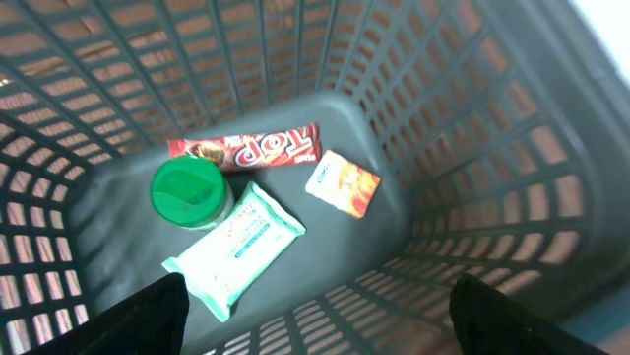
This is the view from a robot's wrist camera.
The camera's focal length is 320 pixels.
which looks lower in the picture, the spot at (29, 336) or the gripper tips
the spot at (29, 336)

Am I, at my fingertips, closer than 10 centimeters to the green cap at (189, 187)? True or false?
false

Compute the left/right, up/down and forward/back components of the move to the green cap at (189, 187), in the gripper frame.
left: 11.7 centimeters / down: 6.5 centimeters / forward: 18.9 centimeters

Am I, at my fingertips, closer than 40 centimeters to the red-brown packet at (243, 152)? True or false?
true

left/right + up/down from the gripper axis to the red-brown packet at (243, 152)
left: 8.7 centimeters / down: 6.8 centimeters

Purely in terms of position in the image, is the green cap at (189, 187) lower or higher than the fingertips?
higher

